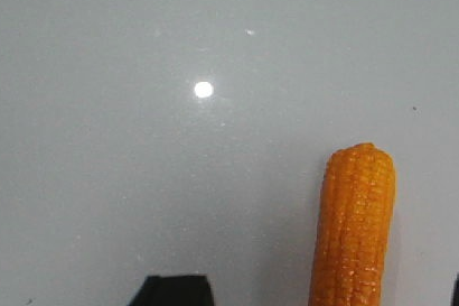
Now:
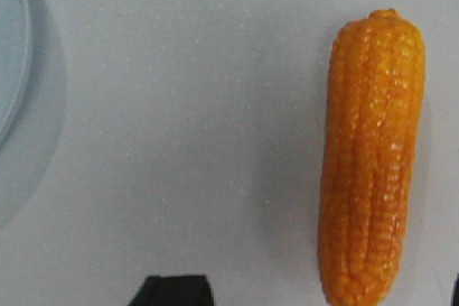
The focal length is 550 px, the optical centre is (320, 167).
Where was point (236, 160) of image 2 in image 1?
[243, 252]
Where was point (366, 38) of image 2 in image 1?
[352, 159]
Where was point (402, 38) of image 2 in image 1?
[378, 161]
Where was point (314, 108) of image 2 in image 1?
[308, 214]
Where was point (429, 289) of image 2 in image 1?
out of view
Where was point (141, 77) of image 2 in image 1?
[174, 184]
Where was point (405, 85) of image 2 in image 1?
[381, 193]
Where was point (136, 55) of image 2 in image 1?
[172, 168]
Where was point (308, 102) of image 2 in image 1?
[303, 210]
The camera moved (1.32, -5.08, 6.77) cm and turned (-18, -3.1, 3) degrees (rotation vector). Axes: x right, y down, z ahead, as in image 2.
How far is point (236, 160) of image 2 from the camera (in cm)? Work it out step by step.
Match in image 1: (243, 252)
Lens distortion: small
With the camera's turn undone = (243, 252) rotated by (18, 3.1, -3) degrees = (273, 81)
Parallax in y = 81 - 160 = -79 px
Pixels from centre = 81 - 167 = -86 px
Depth = (focal length · move down - pixels from centre · move ahead) / parallax = (550 · (-5.08) - (-86) · 6.77) / (-79) = (-2794 - (-582.22)) / (-79) = -2211.78 / (-79) = 28.0 cm
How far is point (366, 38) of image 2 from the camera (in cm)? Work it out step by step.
Match in image 1: (352, 159)
Lens distortion: small
With the camera's turn undone = (352, 159) rotated by (18, 3.1, -3) degrees = (380, -24)
Parallax in y = -24 - 38 = -62 px
Pixels from centre = -24 - 167 = -191 px
Depth = (focal length · move down - pixels from centre · move ahead) / parallax = (550 · (-5.08) - (-191) · 6.77) / (-62) = (-2794 - (-1293.07)) / (-62) = -1500.93 / (-62) = 24.2 cm
